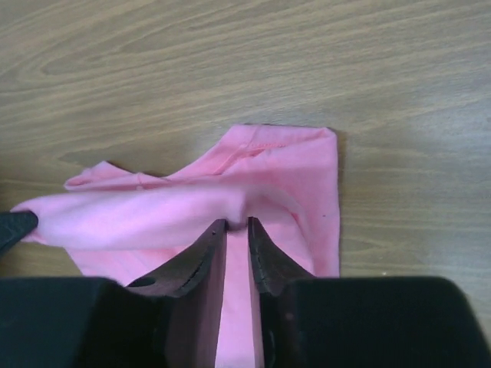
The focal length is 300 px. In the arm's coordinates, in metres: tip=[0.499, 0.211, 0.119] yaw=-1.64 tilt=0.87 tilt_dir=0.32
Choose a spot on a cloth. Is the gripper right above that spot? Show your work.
Cloth: at (121, 222)
Spot straight below the gripper: (274, 208)
Error right in the image ≈ -0.103 m
Error up in the image ≈ -0.010 m
Image right, in the arm's axes = (cos(yaw), sin(yaw)) = (cos(-1.64), sin(-1.64)) = (-0.069, -0.998)
Image up, in the arm's axes = (-sin(yaw), cos(yaw)) = (0.998, -0.069)
Move = error right × image right + error up × image up = -0.103 × (-0.069, -0.998) + (-0.010) × (0.998, -0.069) = (-0.003, 0.103) m
New position = tip + move = (0.499, 0.211) + (-0.003, 0.103) = (0.496, 0.314) m
Distance to move = √((-0.003)² + 0.103²) = 0.103 m
Lined up (within 0.02 m)? 0.103 ≥ 0.02, so no
